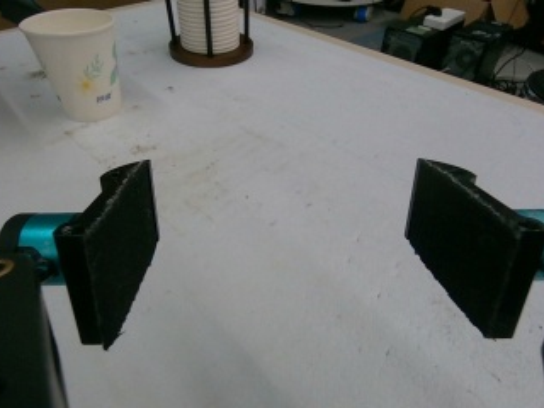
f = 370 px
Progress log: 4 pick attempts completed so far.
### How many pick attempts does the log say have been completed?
4 pick attempts

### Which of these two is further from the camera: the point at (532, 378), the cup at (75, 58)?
the cup at (75, 58)

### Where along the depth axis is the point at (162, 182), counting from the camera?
27.2 centimetres

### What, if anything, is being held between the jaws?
Nothing, the jaws are empty.

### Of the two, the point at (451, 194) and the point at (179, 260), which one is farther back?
the point at (179, 260)

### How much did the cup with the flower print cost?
The photo can't show what the cup cost, so I can't tell.

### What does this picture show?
Two black gripper jaws are over a scuffed white tabletop, with a flower-printed cup and a dark rack holding a white stack near the far side, and some dark equipment in the background.

